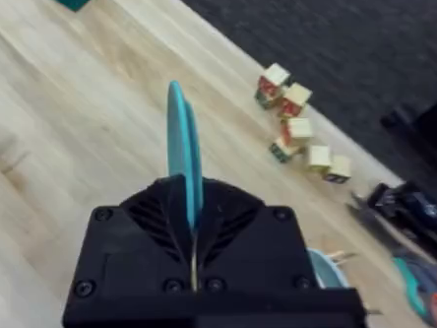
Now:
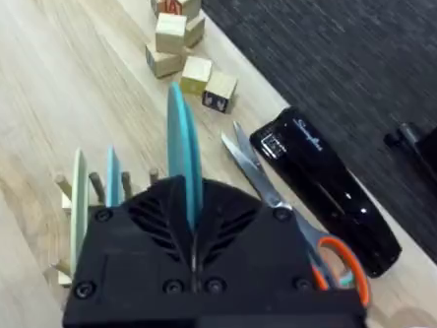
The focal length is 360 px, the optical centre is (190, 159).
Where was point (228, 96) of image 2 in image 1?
[348, 174]
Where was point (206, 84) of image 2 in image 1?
[329, 167]
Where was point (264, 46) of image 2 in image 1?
[260, 50]
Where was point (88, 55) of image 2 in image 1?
[223, 153]
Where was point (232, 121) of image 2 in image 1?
[349, 189]
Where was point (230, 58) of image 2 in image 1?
[330, 134]
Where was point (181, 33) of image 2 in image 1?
[310, 135]
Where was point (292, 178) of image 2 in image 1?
[408, 230]
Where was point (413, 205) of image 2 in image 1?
[416, 176]
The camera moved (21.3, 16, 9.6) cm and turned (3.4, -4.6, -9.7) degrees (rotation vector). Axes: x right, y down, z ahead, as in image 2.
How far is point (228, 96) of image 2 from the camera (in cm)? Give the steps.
Match in image 1: (348, 174)
Lens distortion: small
Without the rotation = (348, 174) rotated by (-3.4, 4.6, 9.7) degrees = (378, 227)
Parallax in x = 378 - 228 = 150 px
Pixels from centre = 378 - 190 = 188 px
Depth = (focal length * move right - pixels from centre * move ahead) / parallax = (360 * 21.3 - 188 * 9.6) / 150 = (7668 - 1804.8) / 150 = 5863.2 / 150 = 39.1 cm
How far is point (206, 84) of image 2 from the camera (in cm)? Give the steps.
Match in image 1: (329, 167)
Lens distortion: small
Without the rotation = (329, 167) rotated by (-3.4, 4.6, 9.7) degrees = (359, 216)
Parallax in x = 359 - 206 = 153 px
Pixels from centre = 359 - 190 = 169 px
Depth = (focal length * move right - pixels from centre * move ahead) / parallax = (360 * 21.3 - 169 * 9.6) / 153 = (7668 - 1622.4) / 153 = 6045.6 / 153 = 39.5 cm
